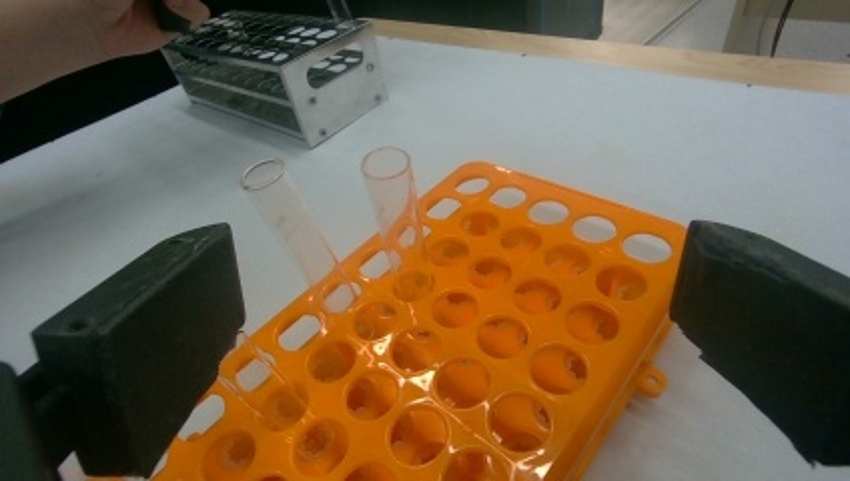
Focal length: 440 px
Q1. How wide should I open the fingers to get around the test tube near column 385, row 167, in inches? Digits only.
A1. 0.5

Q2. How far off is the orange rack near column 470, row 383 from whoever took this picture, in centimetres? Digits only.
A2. 15.0

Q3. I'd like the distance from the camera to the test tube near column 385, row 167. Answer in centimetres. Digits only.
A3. 13.5

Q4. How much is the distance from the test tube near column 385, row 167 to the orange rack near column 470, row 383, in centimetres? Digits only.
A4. 7.9

